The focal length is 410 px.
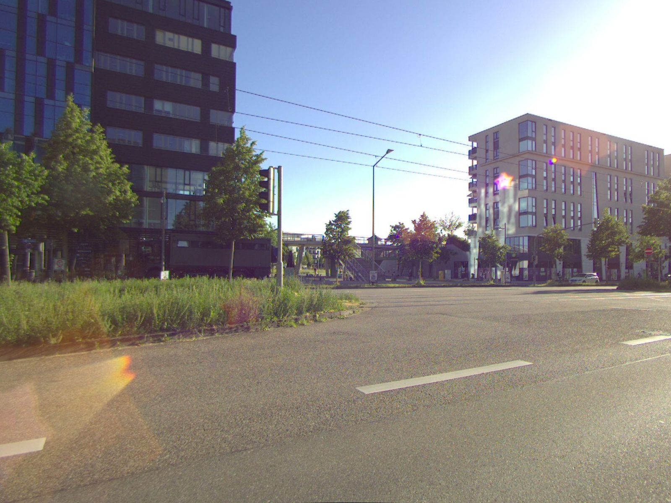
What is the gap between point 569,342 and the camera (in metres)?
7.34

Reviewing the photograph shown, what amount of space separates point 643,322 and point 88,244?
4075cm

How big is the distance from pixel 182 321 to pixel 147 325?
2.02 feet

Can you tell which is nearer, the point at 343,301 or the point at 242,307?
the point at 242,307

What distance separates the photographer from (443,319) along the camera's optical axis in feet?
33.3

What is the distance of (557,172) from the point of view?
66.8m

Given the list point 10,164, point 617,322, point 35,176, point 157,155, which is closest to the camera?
point 617,322

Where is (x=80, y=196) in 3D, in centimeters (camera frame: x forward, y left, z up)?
(2567, 1542, 317)

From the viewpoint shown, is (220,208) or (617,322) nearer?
(617,322)

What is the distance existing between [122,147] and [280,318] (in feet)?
122

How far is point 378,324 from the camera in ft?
29.7

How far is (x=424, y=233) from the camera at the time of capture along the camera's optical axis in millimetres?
37521

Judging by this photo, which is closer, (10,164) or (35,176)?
(10,164)

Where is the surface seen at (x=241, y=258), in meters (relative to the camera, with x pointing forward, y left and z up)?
(32.91, 7.41, -0.54)

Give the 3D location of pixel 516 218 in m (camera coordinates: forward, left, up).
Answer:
(64.89, -28.99, 5.06)

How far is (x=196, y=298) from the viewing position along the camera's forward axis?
8.45 meters

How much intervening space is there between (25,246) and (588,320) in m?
38.6

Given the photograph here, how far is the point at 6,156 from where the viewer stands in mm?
15272

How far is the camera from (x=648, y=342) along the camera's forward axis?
745cm

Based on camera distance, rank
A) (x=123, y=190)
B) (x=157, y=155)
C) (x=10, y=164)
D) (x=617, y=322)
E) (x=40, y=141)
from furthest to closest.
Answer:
(x=157, y=155), (x=123, y=190), (x=40, y=141), (x=10, y=164), (x=617, y=322)

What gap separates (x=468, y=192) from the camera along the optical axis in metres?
76.5

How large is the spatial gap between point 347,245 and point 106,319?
90.6 feet

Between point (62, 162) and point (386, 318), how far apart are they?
24274mm
